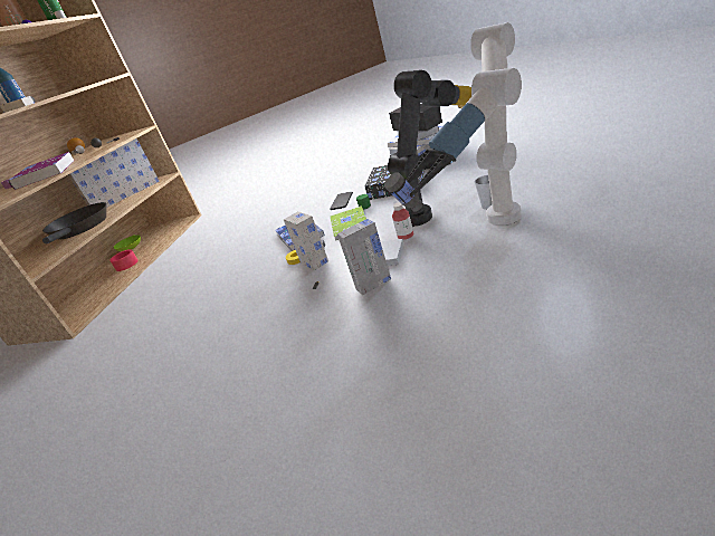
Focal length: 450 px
If you measured straight from the book at (346,220) to the bottle at (402,222) with a ruler, what would you get?
0.30m

0.9m — is the bottle at (402,222) closer than that to the camera? Return a boolean.
false

Need depth of the box at (306,240) from the camera.
1.38m

Is the book at (346,220) more distant from the camera than 0.9m? Return a boolean.
true

Give an estimate of the distance between the point at (678,236) and the box at (306,240).
0.97m

Of the point at (501,169) and the point at (463,211), which lies nearer to the camera?
the point at (501,169)

Can you tell how far the point at (678,236) is from the camera?
1.07m

Checking: how far is the point at (488,96) from my camera right now?
0.99m

